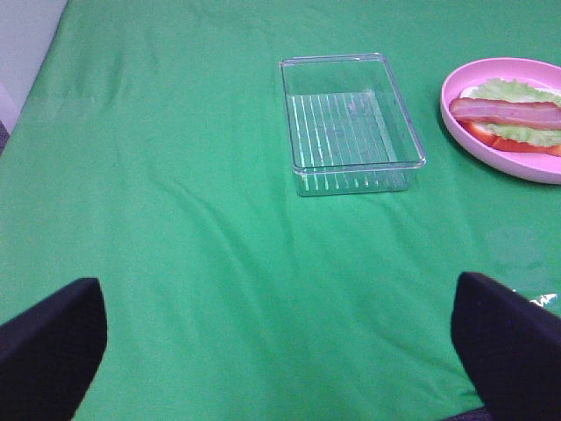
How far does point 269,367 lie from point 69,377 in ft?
0.886

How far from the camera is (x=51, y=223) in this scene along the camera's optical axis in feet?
1.445

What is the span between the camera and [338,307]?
1.253ft

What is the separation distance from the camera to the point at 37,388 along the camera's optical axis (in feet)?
0.291

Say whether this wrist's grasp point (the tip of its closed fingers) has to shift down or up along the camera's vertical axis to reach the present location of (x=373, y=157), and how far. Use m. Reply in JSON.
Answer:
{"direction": "up", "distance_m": 0.071}

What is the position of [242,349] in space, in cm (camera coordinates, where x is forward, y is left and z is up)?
(35.8, 3.0, -13.0)

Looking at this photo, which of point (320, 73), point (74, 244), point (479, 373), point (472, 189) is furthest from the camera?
point (320, 73)

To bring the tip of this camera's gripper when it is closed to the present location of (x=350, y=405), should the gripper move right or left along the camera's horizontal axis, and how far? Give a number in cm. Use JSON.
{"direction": "right", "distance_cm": 5.4}

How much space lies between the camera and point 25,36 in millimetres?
577

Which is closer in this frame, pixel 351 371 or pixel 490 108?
pixel 351 371

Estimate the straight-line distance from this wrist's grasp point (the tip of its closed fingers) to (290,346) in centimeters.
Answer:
25.8

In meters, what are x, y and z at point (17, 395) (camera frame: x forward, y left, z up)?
(0.082, 0.049, -0.038)

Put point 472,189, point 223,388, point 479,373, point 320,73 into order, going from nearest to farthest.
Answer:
1. point 479,373
2. point 223,388
3. point 472,189
4. point 320,73

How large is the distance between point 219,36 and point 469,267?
485 mm

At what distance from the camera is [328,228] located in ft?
1.431

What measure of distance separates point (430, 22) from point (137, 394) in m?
0.656

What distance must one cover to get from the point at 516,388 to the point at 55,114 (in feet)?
1.897

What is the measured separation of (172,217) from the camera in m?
0.445

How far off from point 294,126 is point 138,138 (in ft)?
0.623

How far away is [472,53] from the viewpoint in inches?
24.99

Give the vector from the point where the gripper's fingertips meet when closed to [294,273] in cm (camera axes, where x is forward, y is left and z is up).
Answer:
(28.3, -1.5, -4.5)

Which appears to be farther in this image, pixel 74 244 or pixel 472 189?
pixel 472 189

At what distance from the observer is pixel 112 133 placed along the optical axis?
526 millimetres

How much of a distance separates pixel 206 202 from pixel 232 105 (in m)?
0.160

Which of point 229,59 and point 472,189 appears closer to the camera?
point 472,189

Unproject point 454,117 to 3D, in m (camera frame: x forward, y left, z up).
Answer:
(0.508, -0.205, 0.086)

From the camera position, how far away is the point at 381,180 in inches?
18.14
